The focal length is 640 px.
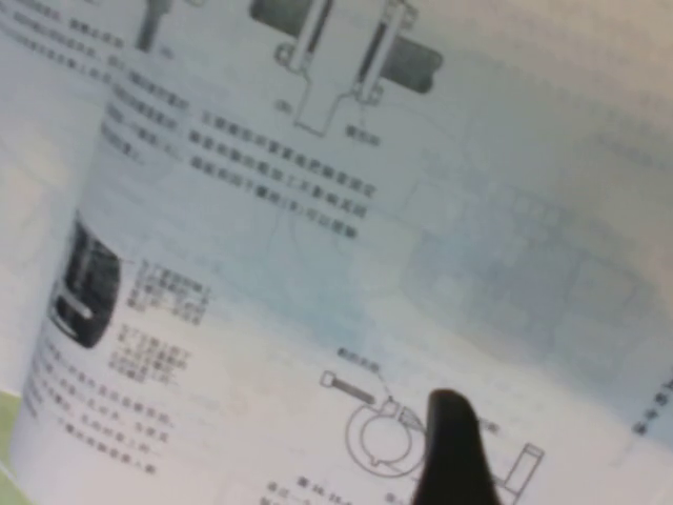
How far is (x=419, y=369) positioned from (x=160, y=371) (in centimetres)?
6.2

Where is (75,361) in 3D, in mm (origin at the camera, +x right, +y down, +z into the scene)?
(-66, 24, 165)

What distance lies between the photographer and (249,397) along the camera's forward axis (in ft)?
0.499

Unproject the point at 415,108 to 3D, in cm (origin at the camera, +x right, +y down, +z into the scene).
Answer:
(1.7, -3.2, 13.1)

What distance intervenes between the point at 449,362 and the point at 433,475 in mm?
54

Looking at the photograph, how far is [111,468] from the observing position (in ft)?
0.542

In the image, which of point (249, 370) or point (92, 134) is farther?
point (92, 134)

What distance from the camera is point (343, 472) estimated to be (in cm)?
15.3

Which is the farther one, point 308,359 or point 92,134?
point 92,134

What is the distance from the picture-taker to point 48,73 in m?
0.185

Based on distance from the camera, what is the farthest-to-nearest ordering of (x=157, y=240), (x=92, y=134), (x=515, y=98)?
(x=92, y=134), (x=157, y=240), (x=515, y=98)

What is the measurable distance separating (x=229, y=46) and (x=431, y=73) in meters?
0.043

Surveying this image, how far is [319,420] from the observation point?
0.151m

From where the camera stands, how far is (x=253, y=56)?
0.136 meters

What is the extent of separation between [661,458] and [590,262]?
43 mm

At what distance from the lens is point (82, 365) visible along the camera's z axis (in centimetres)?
16.4

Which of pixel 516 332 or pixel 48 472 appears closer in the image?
pixel 516 332

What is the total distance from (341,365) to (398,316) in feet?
0.059

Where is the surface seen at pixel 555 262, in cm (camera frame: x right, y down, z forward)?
(4.5, -0.1, 13.0)

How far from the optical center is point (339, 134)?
0.444 ft

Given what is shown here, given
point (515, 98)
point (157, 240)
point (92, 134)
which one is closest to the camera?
point (515, 98)

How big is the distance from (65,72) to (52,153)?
0.023 m

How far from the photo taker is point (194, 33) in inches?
5.50
